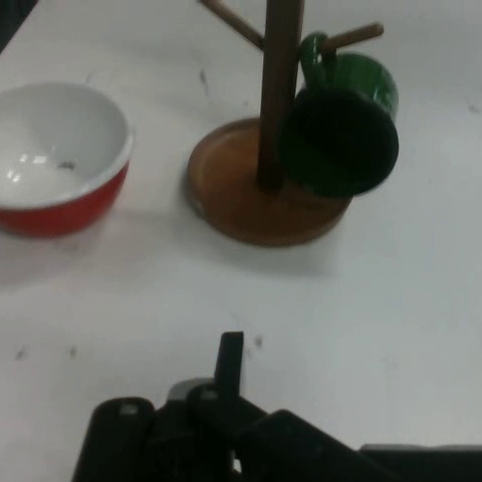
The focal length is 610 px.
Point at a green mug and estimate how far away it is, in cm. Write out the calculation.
Pixel: (337, 141)
Endpoints: (326, 196), (360, 54)
Size in the image = √((360 - 326)² + (196 - 54)²) = 146 px
Real size ≈ 10.9 cm
Distance = focal length · real size / size in the image = 610 · 10.9 / 146 = 45.5 cm
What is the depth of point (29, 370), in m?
0.427
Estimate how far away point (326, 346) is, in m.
0.453
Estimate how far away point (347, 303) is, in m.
0.479
